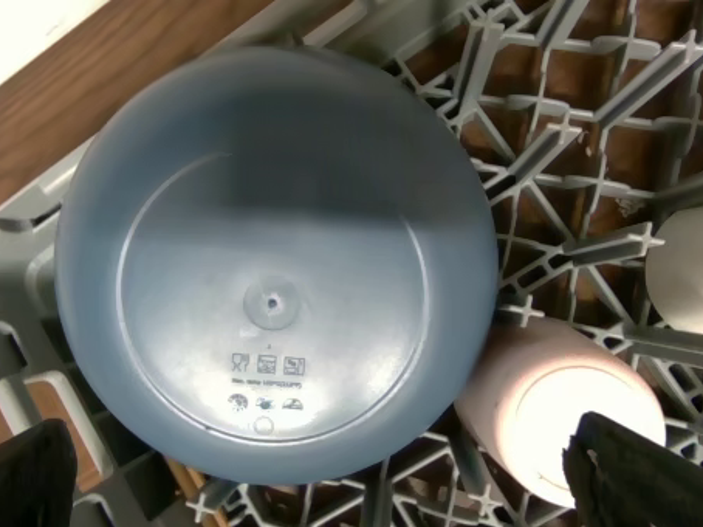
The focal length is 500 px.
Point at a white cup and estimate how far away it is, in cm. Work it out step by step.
Pixel: (550, 377)
Endpoints: (500, 464), (611, 353)
Apparent size = sqrt((611 - 500)^2 + (464 - 353)^2) = 157 px
Real size ≈ 5.7 cm
Depth = focal length * real size / apparent size = 500 * 5.7 / 157 = 18.2 cm
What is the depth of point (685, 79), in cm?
26.0
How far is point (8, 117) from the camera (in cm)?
35.2
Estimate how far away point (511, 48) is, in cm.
28.1
